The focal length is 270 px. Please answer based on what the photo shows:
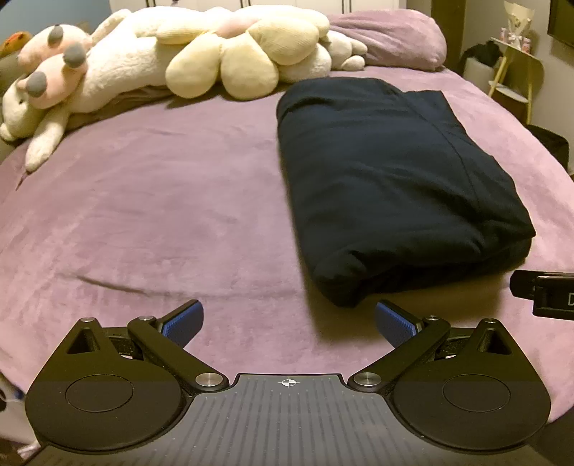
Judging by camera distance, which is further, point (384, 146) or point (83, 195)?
point (83, 195)

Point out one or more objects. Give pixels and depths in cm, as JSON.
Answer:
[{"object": "dark navy garment", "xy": [390, 186], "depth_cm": 20.1}, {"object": "purple bed cover", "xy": [161, 201], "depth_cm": 37.5}, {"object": "purple pillow", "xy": [390, 39], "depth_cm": 71.4}]

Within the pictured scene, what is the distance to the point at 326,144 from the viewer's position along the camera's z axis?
263 millimetres

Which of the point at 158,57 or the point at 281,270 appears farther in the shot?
the point at 158,57

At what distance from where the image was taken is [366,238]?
0.607ft

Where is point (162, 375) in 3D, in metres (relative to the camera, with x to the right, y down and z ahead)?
(-0.033, 0.037, 0.059)

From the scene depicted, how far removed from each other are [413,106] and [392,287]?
0.220m

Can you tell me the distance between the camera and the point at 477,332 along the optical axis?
7.3cm

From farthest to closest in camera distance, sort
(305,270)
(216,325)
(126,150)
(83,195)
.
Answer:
(126,150) → (83,195) → (305,270) → (216,325)

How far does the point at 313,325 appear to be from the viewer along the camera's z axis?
240 millimetres

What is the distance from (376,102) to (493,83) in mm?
2151

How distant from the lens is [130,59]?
618mm

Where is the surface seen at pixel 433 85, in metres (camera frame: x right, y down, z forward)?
(0.447, -0.465, 0.642)

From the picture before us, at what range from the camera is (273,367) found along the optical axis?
0.714 ft

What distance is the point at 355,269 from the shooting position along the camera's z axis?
184mm

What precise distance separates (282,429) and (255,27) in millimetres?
800

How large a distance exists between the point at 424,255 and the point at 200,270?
0.749 feet

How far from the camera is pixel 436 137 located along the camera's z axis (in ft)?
0.721
